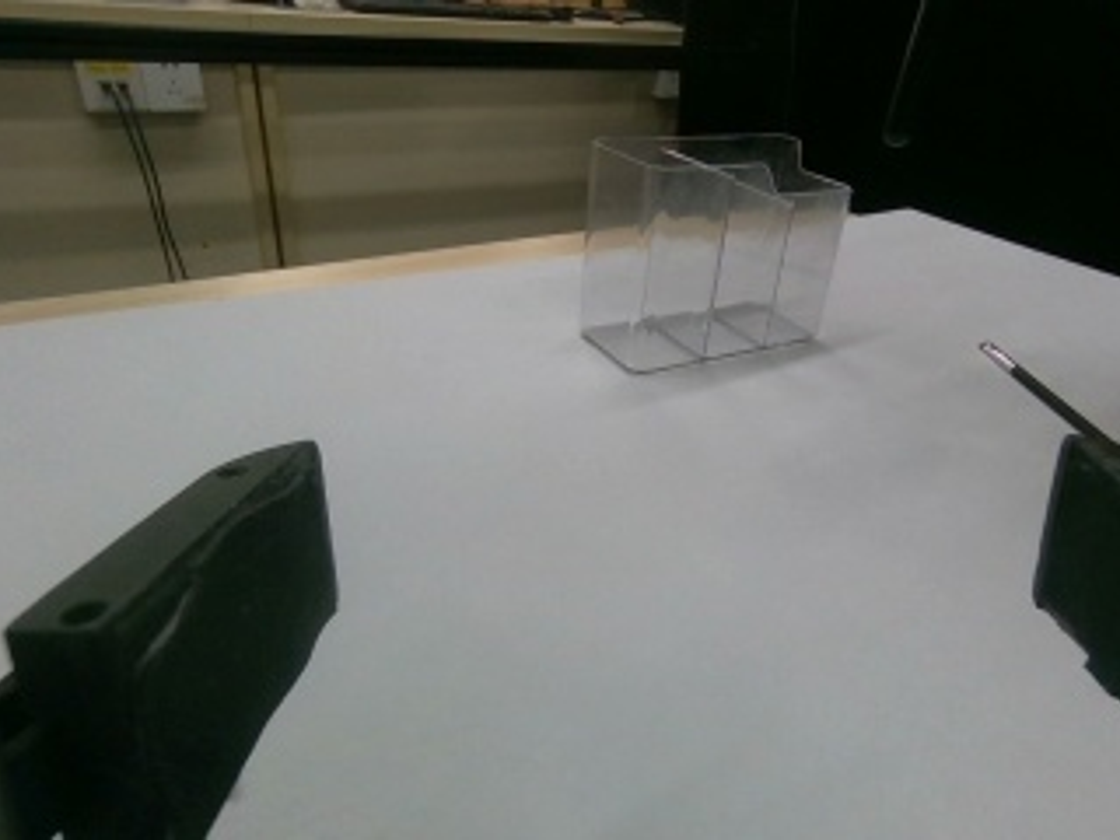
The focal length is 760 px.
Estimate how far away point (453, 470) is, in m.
0.292
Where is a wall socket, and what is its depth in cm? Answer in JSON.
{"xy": [162, 85], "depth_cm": 122.8}
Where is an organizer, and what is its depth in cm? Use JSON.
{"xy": [715, 218], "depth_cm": 34.8}
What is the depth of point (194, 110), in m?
1.280
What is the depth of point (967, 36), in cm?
102.4
